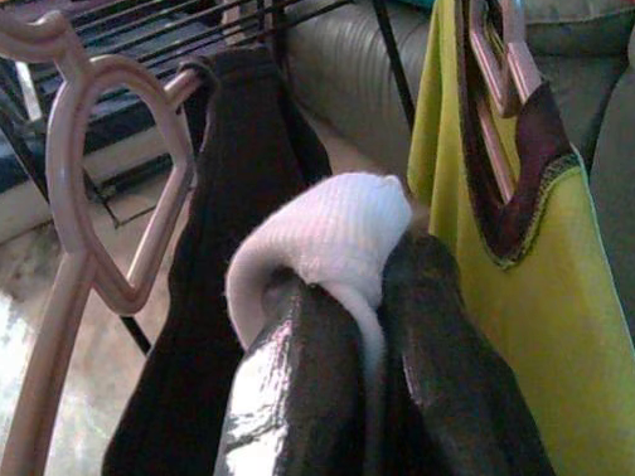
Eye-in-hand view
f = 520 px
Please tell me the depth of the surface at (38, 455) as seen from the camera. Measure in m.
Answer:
about 0.113 m
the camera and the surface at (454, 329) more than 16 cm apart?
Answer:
no
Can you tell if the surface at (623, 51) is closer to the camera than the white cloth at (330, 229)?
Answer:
no
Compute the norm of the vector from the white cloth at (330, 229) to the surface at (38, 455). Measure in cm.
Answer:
about 8.9 cm
